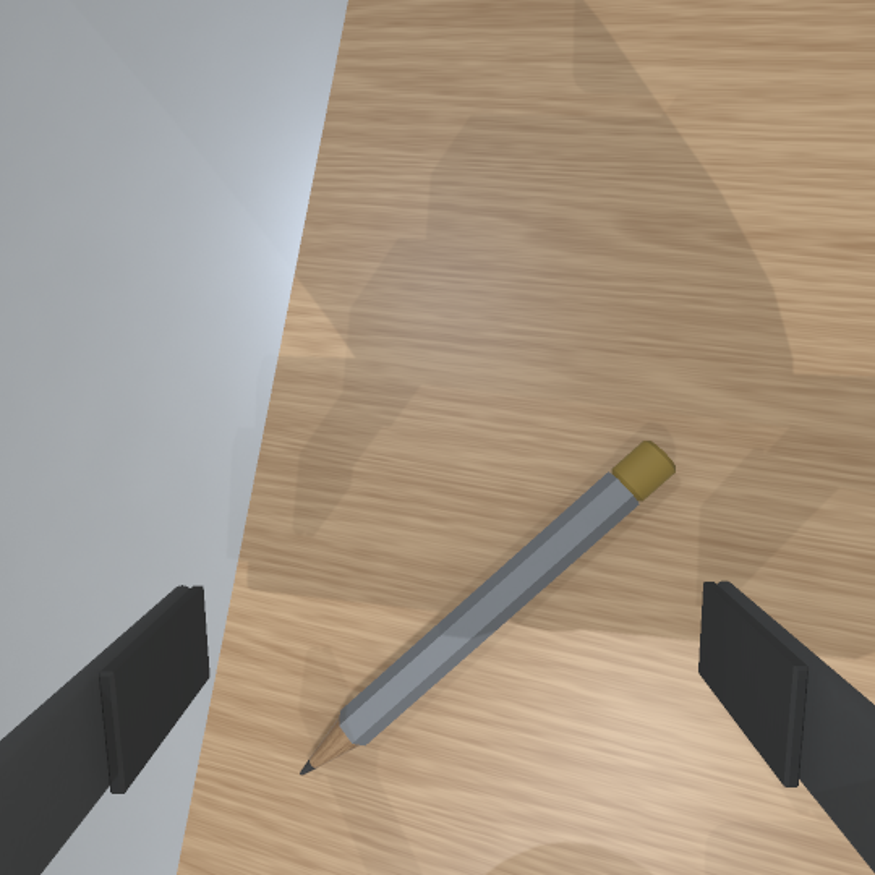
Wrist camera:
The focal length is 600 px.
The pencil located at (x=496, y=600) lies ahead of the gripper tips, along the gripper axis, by 2cm.
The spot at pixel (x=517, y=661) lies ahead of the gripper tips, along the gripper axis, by 2cm.
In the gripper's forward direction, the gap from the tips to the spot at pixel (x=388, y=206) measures 6cm.
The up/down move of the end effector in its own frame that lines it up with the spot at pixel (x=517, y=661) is 2cm down.
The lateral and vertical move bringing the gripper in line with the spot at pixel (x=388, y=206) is 2cm to the left and 10cm up.
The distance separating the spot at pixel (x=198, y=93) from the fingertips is 18cm.
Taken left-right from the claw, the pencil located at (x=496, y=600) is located 1cm to the right.
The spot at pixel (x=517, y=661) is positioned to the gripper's right.
